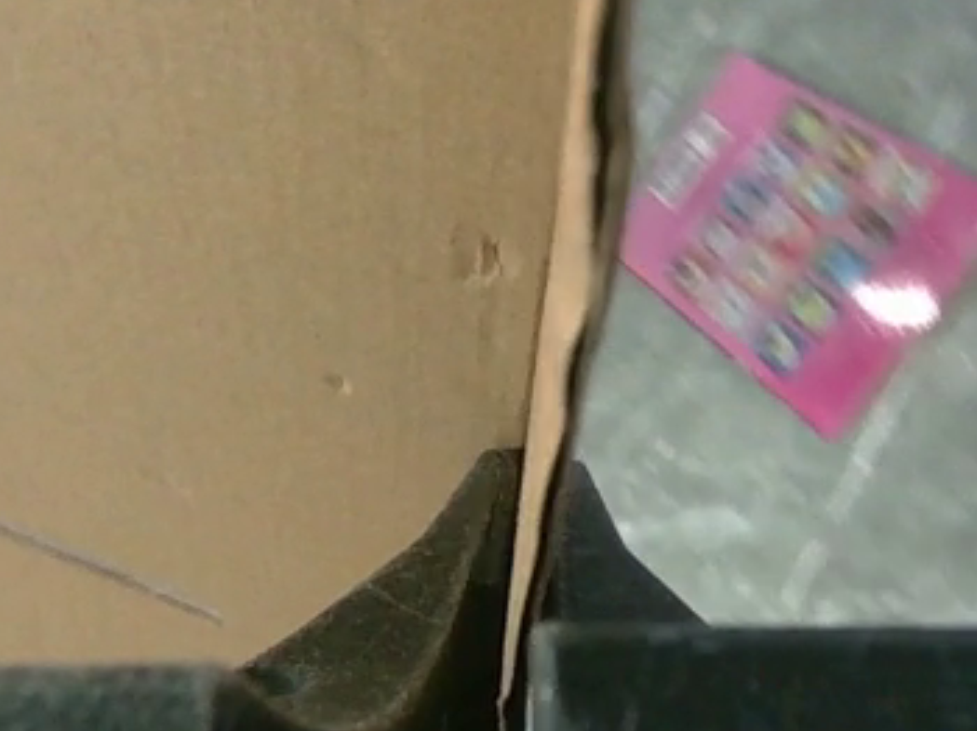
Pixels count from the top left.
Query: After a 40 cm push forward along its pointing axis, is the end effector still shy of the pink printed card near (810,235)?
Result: nope
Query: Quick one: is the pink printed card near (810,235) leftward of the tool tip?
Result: nope
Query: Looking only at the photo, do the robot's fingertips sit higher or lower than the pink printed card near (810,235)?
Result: lower
